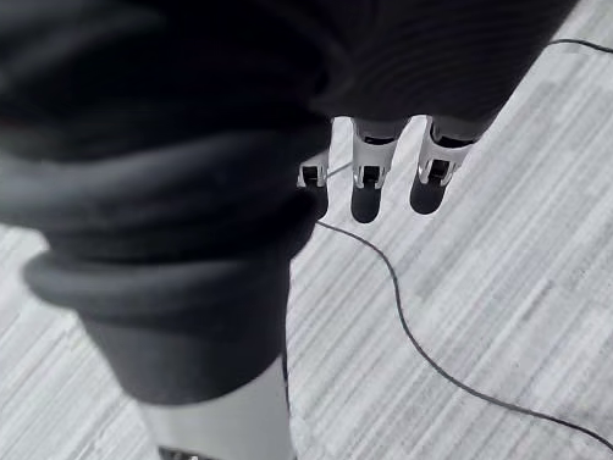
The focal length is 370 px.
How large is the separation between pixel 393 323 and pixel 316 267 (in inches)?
8.20

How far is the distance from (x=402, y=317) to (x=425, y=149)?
0.621 metres

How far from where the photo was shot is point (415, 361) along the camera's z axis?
0.651 m

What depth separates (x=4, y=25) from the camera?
37 mm

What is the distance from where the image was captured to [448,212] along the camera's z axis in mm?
767

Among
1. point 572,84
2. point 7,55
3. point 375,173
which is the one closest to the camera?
point 7,55

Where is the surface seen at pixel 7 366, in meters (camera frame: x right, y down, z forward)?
(-0.945, 0.433, 1.143)

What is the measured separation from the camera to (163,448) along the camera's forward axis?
0.088m

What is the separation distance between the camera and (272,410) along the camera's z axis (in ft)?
0.303

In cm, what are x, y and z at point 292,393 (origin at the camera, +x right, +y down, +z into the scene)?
(-2.7, 32.2, 71.2)

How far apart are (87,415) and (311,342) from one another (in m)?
0.590

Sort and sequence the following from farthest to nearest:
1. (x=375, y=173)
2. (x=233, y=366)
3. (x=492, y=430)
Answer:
(x=492, y=430)
(x=375, y=173)
(x=233, y=366)

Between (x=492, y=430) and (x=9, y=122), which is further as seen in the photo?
(x=492, y=430)

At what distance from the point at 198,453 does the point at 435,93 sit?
0.333 ft

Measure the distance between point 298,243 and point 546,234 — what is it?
2.466 ft

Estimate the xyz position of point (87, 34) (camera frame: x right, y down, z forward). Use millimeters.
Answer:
(-24, -21, 41)

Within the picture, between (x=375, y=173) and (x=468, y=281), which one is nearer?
(x=375, y=173)

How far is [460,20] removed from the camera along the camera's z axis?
57 mm

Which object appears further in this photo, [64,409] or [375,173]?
[64,409]

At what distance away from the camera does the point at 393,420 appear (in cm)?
61.8

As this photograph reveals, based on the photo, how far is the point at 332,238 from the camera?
2.720ft

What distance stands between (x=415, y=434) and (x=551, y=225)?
446mm

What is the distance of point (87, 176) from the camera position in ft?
0.153
